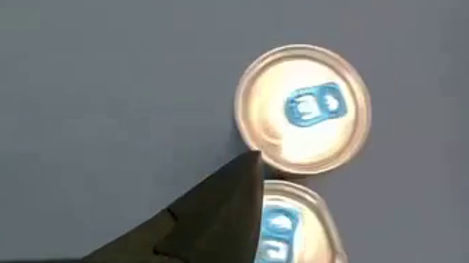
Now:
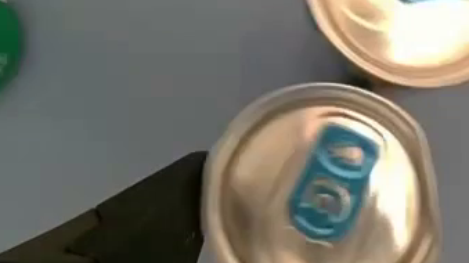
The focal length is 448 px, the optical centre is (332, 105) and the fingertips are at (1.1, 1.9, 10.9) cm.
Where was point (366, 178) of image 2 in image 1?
[293, 234]
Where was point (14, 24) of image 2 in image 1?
out of view
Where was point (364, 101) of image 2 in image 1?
[284, 188]
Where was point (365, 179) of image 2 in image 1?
[293, 235]
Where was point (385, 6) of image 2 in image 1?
[285, 129]
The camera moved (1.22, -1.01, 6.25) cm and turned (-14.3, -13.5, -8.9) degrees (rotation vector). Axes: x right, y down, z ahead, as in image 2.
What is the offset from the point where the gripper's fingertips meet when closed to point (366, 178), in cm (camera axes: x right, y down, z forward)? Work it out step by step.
In image 1: (293, 234)
Lens distortion: small
Corrected for the turn = (293, 234) rotated by (14.3, 13.5, 8.9) degrees = (388, 120)
Shift in y = 120 − 178 = -58 px
Pixels from centre = 120 − 105 = 15 px
Depth = (focal length × move down − pixels from centre × move ahead) / shift = (448 × (-1.01) − 15 × 6.25) / (-58) = (-452.48 − 93.75) / (-58) = -546.23 / (-58) = 9.4 cm
Right of the camera = (x − centre x) × depth / focal length = (366 − 332) × 9.4 / 448 = 0.7 cm
Down from the camera = (y − centre y) × depth / focal length = (178 − 105) × 9.4 / 448 = 1.5 cm
From the fingertips = (right, down, depth) − fingertips = (0.7, 1.5, 9.4) − (1.1, 1.9, 10.9) = (-0.4, -0.4, -1.5) cm
Between the fingers? yes
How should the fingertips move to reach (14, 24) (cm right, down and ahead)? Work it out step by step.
In image 1: out of view, so can't triangulate
Estimated depth ≈ 21.9 cm
Right of the camera ≈ -15.7 cm
Down from the camera ≈ -4.0 cm
From the fingertips = (right, down, depth) − fingertips = (-15.7, -4.0, 21.9) − (1.1, 1.9, 10.9) = (-16.8, -5.9, 11.0) cm
Between the fingers? no
